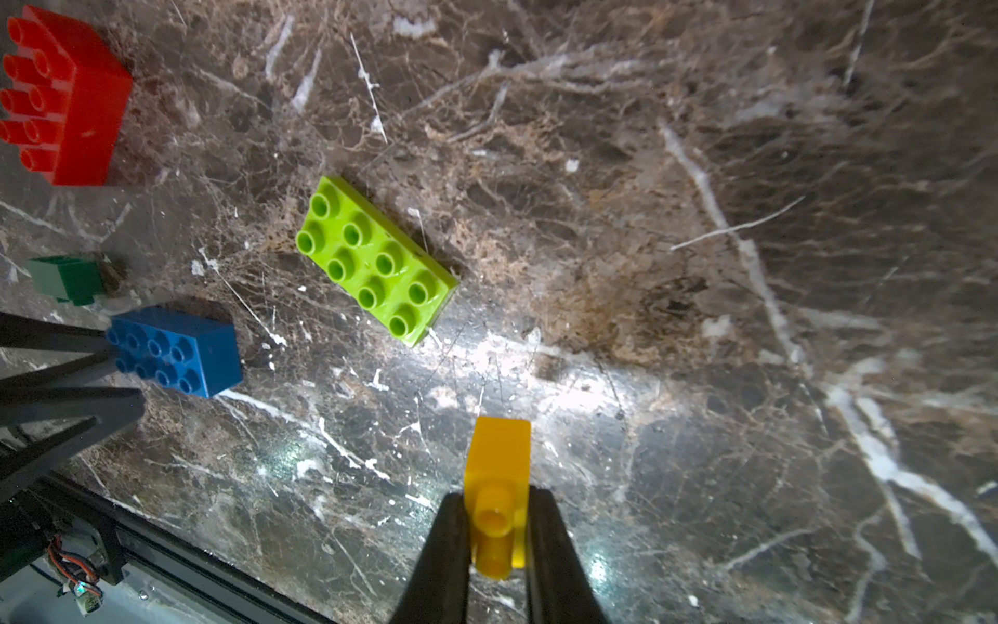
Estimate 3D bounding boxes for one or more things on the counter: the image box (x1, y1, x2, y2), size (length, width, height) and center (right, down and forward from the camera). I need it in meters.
lime green toy block: [296, 177, 458, 347]; [0.064, 0.033, 0.015]; [-0.048, -0.019, 0.138] m

